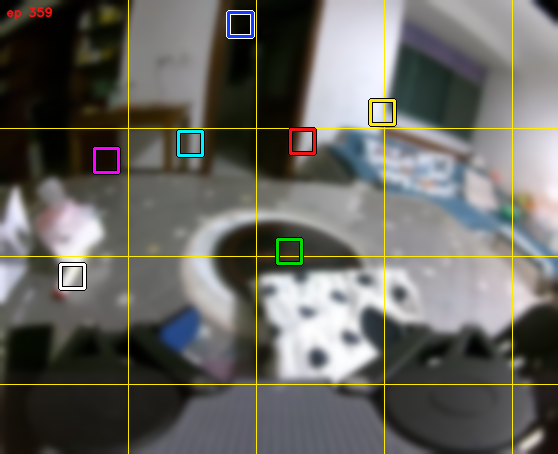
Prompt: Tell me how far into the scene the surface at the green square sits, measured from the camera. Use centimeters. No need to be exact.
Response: I'd estimate 41 centimetres.

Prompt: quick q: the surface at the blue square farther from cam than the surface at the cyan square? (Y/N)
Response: Y

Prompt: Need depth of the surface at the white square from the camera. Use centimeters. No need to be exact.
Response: About 26 centimetres from the camera.

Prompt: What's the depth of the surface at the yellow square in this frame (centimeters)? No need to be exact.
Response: It's roughly 213 centimetres from the lens.

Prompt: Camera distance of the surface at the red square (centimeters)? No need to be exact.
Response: About 223 centimetres.

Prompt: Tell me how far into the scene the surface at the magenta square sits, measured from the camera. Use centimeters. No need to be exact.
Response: Maybe 197 centimetres.

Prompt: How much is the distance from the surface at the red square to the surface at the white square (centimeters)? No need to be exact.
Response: I get 225 centimetres.

